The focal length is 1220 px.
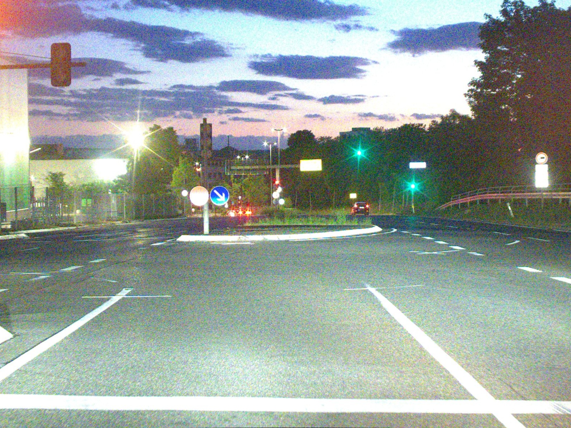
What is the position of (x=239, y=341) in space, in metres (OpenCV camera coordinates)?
(-0.46, 1.27, 12.22)

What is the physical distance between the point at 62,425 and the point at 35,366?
2.55m

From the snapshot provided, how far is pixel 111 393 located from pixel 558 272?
50.7 ft

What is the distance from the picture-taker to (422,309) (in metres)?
15.8

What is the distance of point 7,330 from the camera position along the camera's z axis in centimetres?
1199

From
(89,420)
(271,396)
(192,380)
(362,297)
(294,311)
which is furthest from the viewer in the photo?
(362,297)

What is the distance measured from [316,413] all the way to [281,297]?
30.0 feet

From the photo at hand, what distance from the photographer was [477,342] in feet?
40.1

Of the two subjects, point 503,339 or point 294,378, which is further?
point 503,339

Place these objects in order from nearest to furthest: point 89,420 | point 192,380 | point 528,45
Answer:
1. point 89,420
2. point 192,380
3. point 528,45

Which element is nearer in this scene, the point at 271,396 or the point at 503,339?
the point at 271,396

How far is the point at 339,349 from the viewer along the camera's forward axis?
11634mm

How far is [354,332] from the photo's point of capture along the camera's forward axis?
1319 cm

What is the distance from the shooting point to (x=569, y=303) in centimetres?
1666

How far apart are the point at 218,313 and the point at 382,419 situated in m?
7.15

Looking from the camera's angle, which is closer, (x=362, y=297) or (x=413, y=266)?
(x=362, y=297)

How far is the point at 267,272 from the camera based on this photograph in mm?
22988

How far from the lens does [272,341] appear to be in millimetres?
12257

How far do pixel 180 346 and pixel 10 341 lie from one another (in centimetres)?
163

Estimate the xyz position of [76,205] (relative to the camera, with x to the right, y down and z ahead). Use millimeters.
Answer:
(-12653, -503, 74084)

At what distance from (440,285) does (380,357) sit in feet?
27.9

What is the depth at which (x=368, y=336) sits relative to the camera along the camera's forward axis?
12.9 metres

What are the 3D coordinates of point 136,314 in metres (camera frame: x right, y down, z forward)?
(-1.79, 1.20, 14.71)
